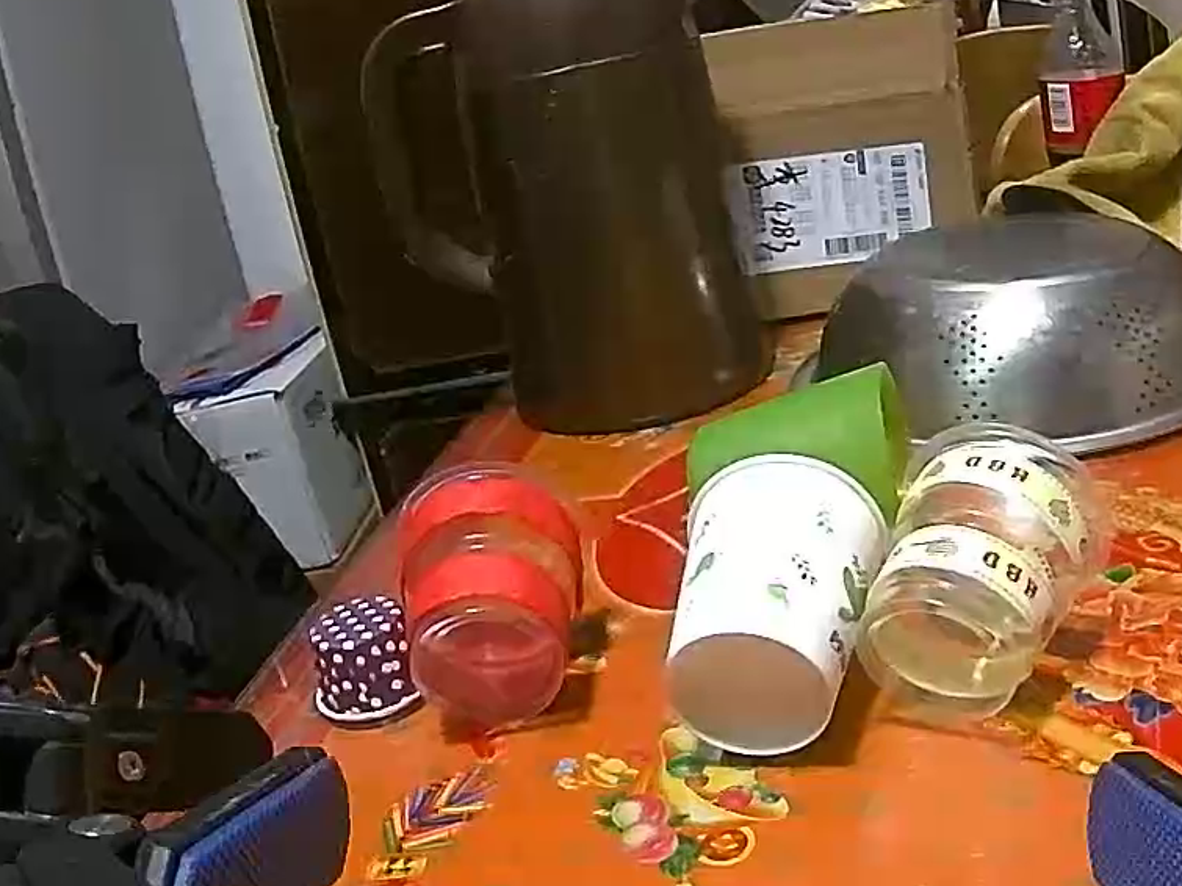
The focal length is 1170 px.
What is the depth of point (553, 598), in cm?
38.8
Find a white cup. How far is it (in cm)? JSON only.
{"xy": [783, 536], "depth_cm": 35.8}
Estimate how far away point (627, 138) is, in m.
0.60
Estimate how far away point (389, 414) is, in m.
1.37
